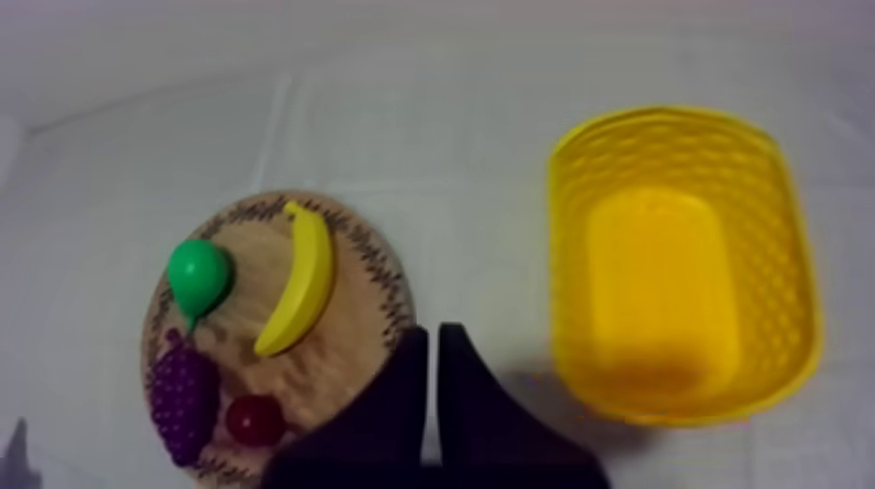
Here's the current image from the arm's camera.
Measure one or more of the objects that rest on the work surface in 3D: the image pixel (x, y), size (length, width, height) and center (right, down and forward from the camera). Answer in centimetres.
1. yellow plastic basket: [684, 294], [21.9, 18.3, 9.6], [17.3, 2.1, 34.2] cm

